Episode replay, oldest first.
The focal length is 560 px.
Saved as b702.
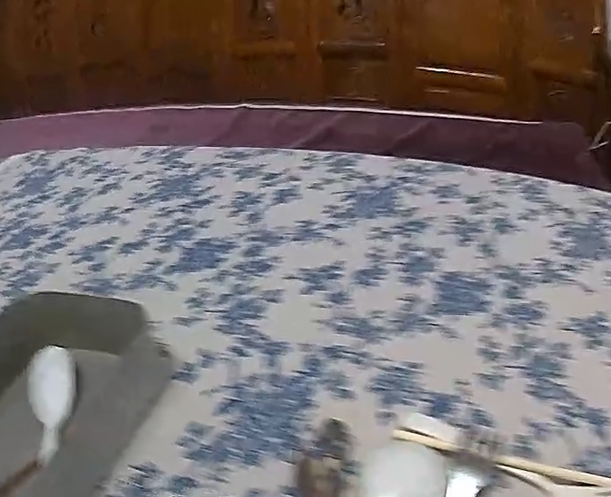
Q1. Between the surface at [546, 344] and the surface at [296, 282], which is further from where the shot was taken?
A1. the surface at [296, 282]

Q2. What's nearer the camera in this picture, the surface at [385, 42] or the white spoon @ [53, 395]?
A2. the white spoon @ [53, 395]

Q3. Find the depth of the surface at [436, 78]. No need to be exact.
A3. about 1230 millimeters

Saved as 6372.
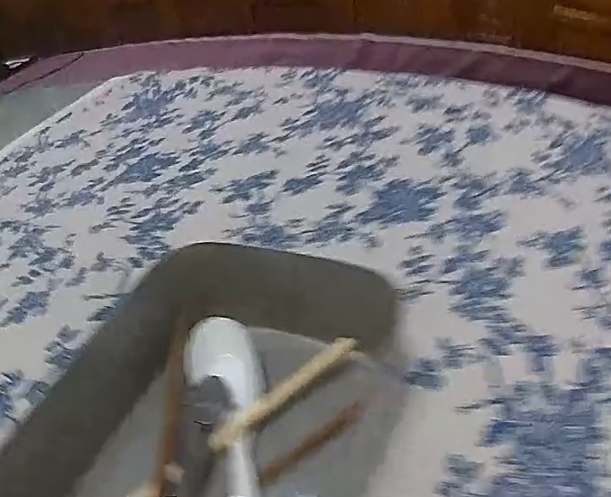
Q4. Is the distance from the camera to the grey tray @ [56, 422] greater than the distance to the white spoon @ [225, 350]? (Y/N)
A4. N

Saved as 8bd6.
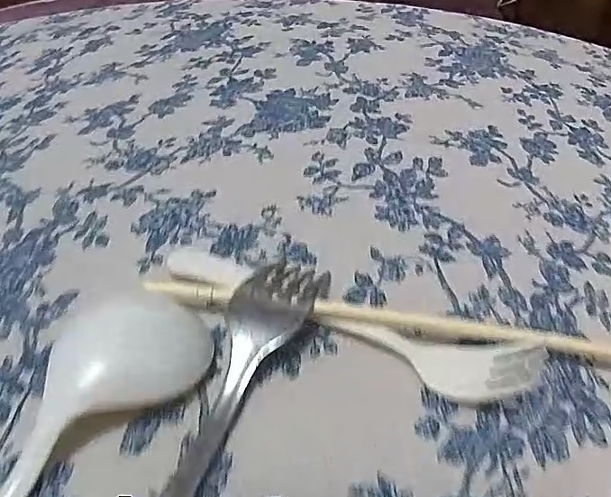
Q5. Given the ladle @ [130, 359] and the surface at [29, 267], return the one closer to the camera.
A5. the ladle @ [130, 359]

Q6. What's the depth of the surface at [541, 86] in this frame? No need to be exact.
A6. about 397 millimeters

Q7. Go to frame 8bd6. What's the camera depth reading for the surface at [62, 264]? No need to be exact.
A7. about 229 millimeters

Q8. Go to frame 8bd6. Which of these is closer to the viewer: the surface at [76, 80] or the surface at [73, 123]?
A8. the surface at [73, 123]

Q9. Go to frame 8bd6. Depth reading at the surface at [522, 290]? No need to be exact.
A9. about 222 millimeters

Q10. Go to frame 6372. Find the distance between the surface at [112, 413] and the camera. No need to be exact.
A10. about 242 millimeters

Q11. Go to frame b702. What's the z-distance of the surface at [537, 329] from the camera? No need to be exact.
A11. about 402 millimeters

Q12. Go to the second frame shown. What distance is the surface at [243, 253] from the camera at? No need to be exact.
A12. about 267 millimeters

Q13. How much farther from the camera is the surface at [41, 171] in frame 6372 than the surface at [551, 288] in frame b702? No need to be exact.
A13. 75 millimeters

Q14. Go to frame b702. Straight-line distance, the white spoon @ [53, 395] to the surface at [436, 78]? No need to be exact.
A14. about 1130 millimeters

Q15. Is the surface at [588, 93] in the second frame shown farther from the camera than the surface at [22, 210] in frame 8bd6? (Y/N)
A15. Y

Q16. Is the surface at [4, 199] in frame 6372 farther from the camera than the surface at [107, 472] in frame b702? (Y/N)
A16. Y

